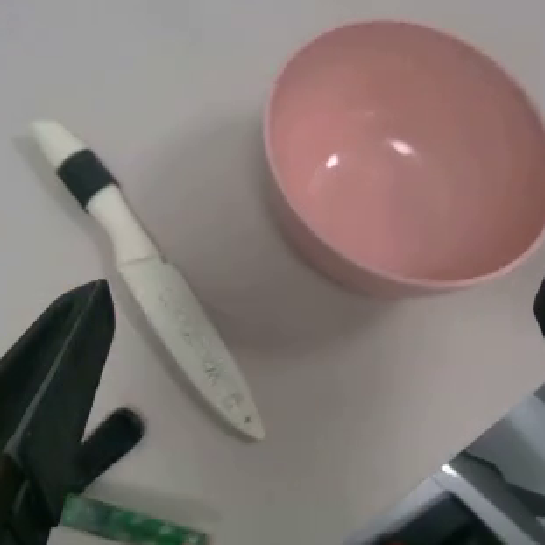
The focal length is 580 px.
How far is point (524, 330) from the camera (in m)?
0.338
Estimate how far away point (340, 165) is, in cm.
33.4
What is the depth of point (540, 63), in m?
0.426
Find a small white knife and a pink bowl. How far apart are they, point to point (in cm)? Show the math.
Small white knife: pixel (156, 283), depth ≈ 29.3 cm
Pink bowl: pixel (410, 146), depth ≈ 33.8 cm
Difference in the image plane ≈ 16.3 cm
Depth difference = 33.8 - 29.3 = 4.5 cm
Total distance = √(difference in the image plane² + depth difference²) = √(16.3² + 4.5²) = 16.9 cm
